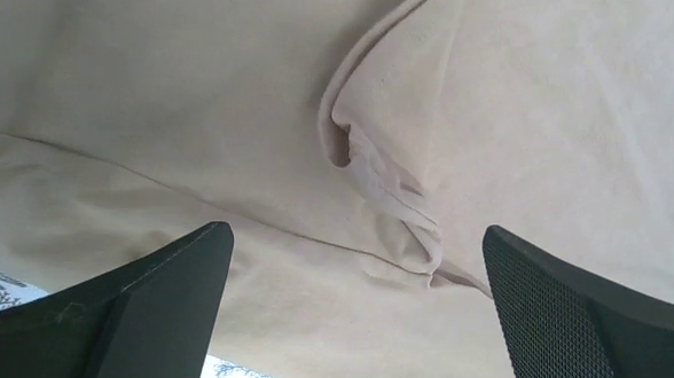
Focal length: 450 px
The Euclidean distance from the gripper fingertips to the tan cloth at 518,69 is 0.111 meters.
